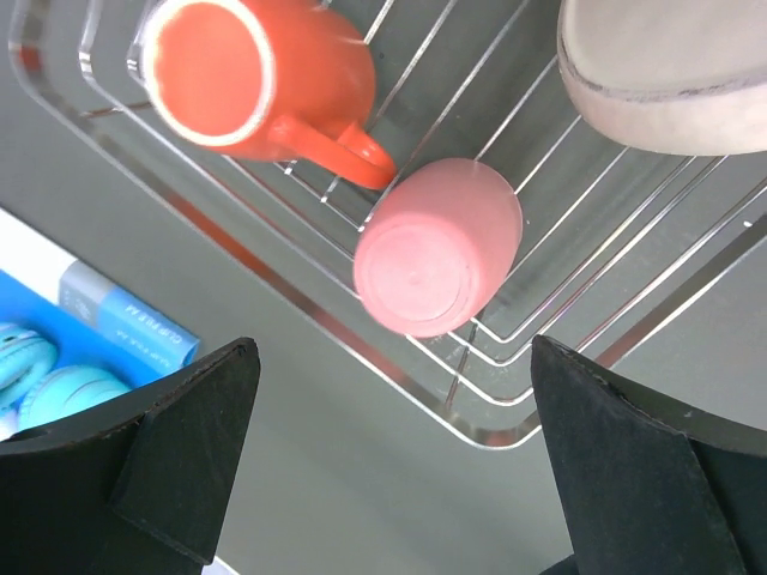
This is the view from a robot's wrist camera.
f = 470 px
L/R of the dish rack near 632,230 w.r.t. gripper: right
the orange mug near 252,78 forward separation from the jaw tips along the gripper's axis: 3.7 inches
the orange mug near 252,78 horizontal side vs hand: left
